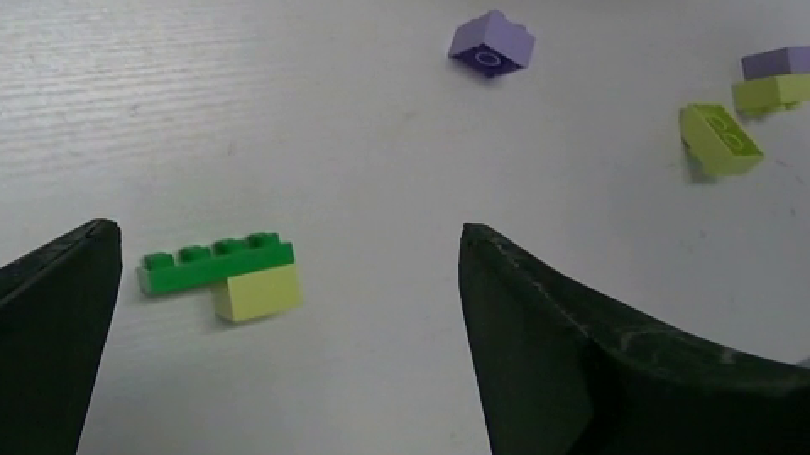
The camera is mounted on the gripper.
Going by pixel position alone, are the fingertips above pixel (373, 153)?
No.
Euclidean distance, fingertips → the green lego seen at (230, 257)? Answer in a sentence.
The separation between the fingertips and the green lego seen at (230, 257) measures 5.4 inches.
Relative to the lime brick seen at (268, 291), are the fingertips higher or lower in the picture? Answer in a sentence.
In the picture, the fingertips appear higher than the lime brick seen at (268, 291).
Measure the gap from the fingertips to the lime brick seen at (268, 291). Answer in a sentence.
The gap from the gripper tips to the lime brick seen at (268, 291) is around 5.6 inches.
